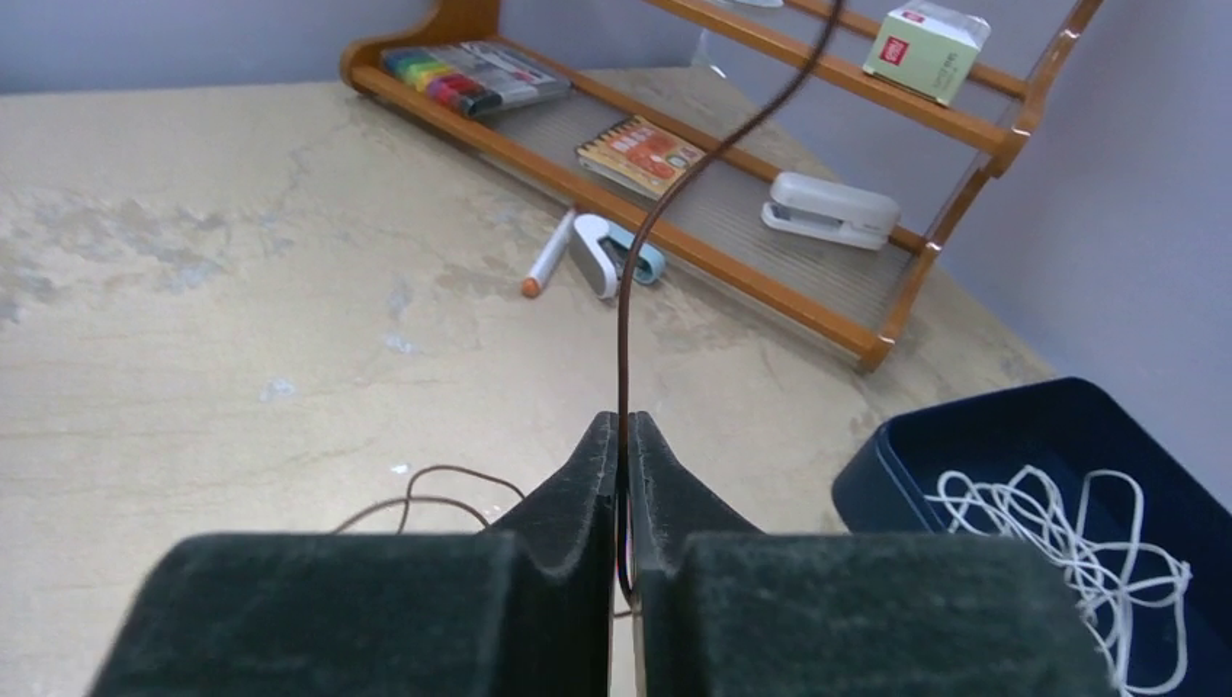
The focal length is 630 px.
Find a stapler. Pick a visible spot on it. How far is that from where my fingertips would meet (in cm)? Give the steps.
Where the fingertips would meet: pixel (620, 423), depth: about 15.0 cm
Stapler: pixel (818, 209), depth: about 48.6 cm
Ahead = object depth - fingertip depth = 48.6 - 15.0 = 33.6 cm
Right of the fingertips: about 14.9 cm
Down from the fingertips: about -13.0 cm
Distance = sqrt(ahead^2 + right^2 + down^2) = sqrt(33.6^2 + 14.9^2 + (-13.0)^2) = 39.0 cm
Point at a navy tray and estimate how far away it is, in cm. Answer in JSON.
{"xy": [1054, 424], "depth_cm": 41.6}
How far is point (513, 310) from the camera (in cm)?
41.5
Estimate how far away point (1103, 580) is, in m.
0.361
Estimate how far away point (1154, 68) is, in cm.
39.7
